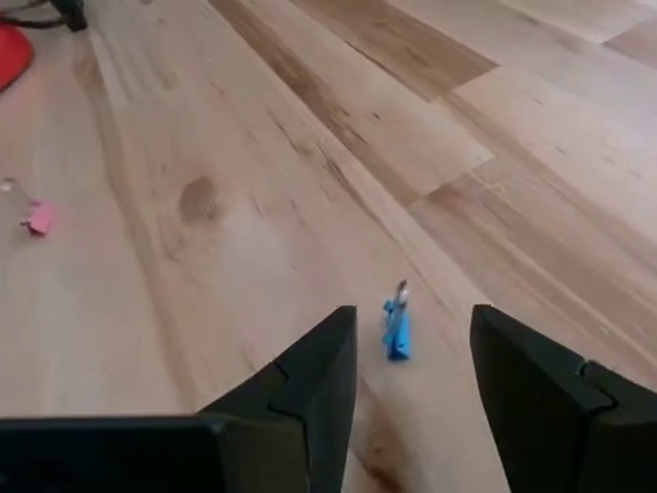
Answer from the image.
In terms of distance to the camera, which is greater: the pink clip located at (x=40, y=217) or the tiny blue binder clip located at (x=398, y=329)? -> pink clip
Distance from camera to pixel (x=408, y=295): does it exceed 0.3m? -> No.
